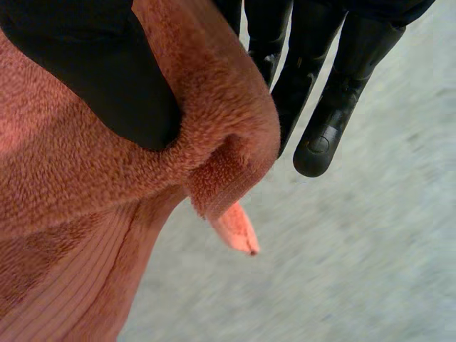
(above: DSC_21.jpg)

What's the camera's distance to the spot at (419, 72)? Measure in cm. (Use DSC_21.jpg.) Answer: about 31.3 cm
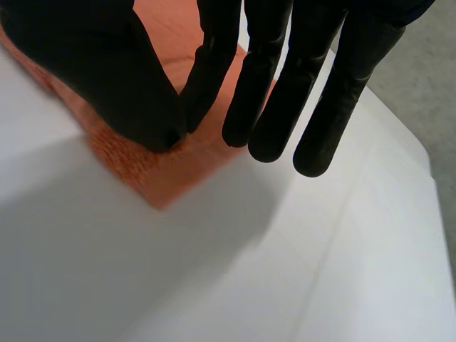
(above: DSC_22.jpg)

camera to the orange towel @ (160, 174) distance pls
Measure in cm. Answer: about 13.3 cm
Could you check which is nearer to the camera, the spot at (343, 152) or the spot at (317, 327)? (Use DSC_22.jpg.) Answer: the spot at (317, 327)
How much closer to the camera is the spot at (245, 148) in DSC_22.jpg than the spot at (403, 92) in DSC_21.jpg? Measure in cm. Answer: 13.0 cm
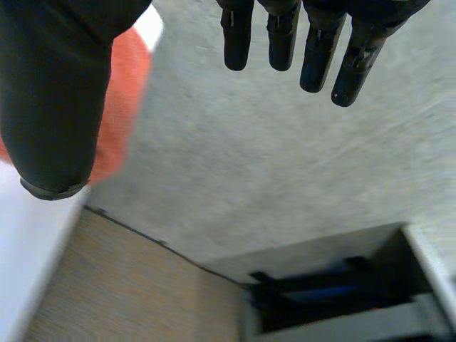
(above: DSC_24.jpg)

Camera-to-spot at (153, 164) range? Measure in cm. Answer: about 81.1 cm
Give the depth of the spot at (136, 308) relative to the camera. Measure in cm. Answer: about 93.0 cm
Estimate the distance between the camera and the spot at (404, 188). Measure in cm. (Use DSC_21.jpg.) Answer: about 33.4 cm
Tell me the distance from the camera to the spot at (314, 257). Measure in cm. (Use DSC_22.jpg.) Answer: about 16.6 cm
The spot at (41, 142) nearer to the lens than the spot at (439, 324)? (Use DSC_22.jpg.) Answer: yes
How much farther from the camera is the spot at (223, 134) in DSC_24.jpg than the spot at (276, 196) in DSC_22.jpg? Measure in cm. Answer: 54.6 cm
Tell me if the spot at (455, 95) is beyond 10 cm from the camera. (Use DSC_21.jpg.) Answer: yes
